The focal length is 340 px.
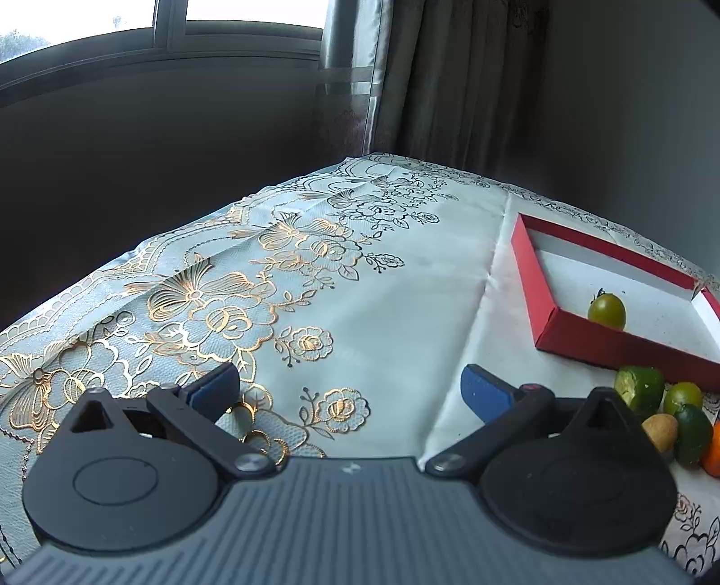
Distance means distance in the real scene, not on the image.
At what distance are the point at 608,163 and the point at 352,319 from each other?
49.75 inches

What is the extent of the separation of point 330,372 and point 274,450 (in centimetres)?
5.5

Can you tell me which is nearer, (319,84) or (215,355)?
(215,355)

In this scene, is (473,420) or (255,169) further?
(255,169)

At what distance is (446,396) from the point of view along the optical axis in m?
0.17

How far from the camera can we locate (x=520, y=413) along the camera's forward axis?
0.08m

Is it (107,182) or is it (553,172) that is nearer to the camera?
(107,182)

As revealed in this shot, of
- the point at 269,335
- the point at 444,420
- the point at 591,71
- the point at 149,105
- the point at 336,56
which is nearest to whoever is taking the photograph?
the point at 444,420

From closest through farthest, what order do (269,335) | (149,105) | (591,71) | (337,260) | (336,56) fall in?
(269,335) < (337,260) < (149,105) < (336,56) < (591,71)

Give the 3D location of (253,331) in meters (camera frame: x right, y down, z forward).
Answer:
(-0.058, 0.028, 0.191)

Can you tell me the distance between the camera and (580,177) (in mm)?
1012

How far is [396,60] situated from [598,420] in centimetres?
74.2

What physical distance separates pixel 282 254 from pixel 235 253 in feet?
0.13

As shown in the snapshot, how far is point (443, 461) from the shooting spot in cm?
6.1

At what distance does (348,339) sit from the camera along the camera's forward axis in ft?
0.64

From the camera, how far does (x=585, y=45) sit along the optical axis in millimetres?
781

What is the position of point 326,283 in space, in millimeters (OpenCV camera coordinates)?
(-18, -1, 244)

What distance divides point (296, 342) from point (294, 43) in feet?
2.48

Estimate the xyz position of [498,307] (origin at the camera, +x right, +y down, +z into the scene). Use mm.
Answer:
(113, 17, 240)

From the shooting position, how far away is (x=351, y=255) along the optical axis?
281 millimetres

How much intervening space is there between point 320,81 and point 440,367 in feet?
2.41

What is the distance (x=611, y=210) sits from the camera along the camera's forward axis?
3.107 feet

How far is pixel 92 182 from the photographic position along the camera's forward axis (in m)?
0.52
